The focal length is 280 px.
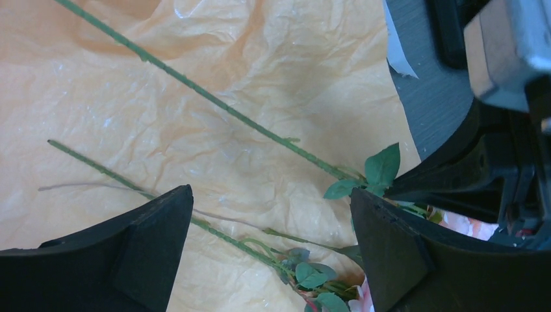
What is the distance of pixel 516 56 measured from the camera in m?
0.093

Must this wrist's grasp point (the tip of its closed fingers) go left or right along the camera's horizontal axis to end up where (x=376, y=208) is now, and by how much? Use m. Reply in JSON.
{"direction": "right", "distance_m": 0.043}

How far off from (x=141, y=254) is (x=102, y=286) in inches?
0.81

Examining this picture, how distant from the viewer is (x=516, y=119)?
13.9 centimetres

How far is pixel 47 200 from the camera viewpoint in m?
0.289

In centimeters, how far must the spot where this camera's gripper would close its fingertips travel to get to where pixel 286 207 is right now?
18.3

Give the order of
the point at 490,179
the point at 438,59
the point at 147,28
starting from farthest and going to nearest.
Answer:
the point at 438,59, the point at 147,28, the point at 490,179

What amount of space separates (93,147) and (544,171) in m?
0.363

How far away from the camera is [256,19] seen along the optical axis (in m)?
0.283

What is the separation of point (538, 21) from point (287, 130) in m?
0.248

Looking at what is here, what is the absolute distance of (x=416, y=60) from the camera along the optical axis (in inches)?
14.37

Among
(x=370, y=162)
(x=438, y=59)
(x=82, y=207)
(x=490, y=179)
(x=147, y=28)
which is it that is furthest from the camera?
(x=438, y=59)

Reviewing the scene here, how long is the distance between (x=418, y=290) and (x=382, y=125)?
292 millimetres

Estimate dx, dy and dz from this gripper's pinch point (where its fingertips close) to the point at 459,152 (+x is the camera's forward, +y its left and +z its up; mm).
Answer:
(23, -117, 21)

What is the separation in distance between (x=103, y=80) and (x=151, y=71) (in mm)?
50

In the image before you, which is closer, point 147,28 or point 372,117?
point 147,28

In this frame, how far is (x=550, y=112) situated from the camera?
0.300 feet

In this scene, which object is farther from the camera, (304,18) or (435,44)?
(435,44)

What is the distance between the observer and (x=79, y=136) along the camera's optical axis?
0.974 ft

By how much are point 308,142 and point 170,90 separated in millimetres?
167

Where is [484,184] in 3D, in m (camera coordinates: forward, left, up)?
(0.147, -0.111, -0.015)

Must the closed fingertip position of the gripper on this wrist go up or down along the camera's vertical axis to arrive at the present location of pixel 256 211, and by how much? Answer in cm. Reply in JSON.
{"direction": "down", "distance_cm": 4.4}

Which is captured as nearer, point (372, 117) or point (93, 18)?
point (93, 18)

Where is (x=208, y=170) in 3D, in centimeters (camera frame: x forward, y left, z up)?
(31.3, 7.5, -1.6)

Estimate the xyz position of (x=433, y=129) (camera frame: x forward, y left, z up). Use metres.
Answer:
(0.364, -0.206, 0.035)

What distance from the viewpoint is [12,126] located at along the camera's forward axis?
0.286 m

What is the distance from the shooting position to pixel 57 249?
0.062 m
